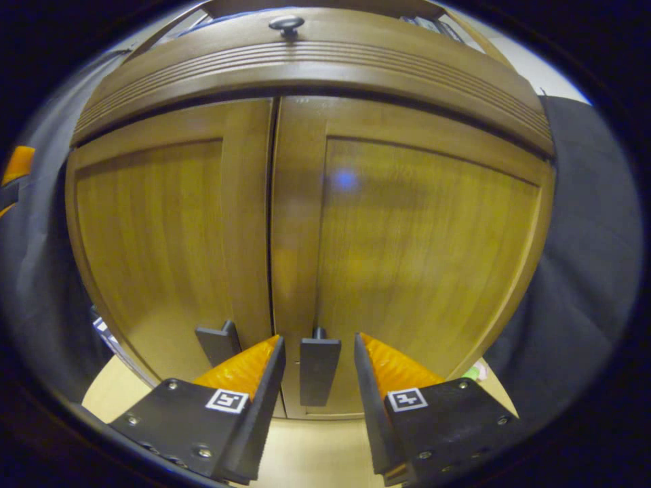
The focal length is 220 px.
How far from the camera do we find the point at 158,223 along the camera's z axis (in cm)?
12.6

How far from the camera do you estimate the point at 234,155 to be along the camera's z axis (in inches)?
4.38

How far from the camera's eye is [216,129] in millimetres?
103

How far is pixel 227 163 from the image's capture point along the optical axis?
0.370 ft

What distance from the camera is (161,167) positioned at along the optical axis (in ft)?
0.362

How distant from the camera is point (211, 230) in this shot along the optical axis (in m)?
0.132

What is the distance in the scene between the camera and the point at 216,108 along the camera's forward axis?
0.319 ft

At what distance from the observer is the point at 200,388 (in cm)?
5.8

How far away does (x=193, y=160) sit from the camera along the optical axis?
0.112 m
